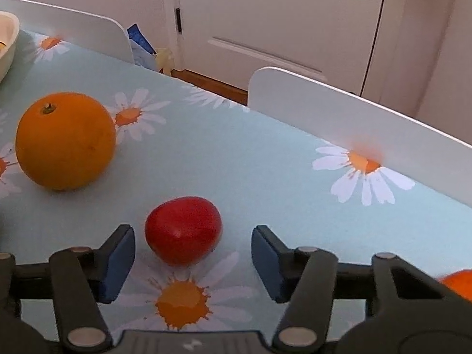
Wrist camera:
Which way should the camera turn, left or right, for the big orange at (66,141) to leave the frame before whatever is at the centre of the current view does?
right
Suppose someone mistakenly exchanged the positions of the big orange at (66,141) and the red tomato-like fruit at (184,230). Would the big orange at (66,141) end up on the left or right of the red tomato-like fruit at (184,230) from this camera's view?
right
